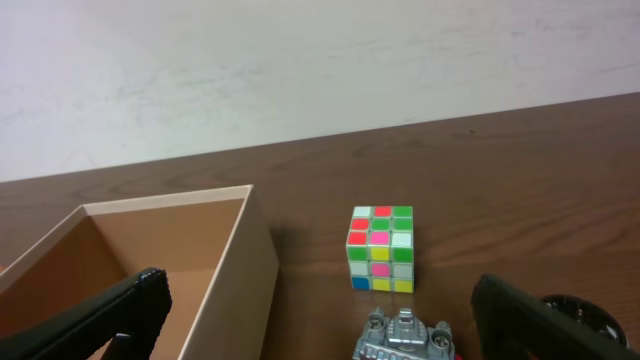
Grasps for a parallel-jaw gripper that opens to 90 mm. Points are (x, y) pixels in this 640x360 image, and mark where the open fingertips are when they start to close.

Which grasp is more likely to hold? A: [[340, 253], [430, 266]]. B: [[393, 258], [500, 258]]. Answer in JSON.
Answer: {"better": "A", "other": "finger_hits_object"}

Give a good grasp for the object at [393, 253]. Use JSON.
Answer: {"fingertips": [[342, 249], [426, 252]]}

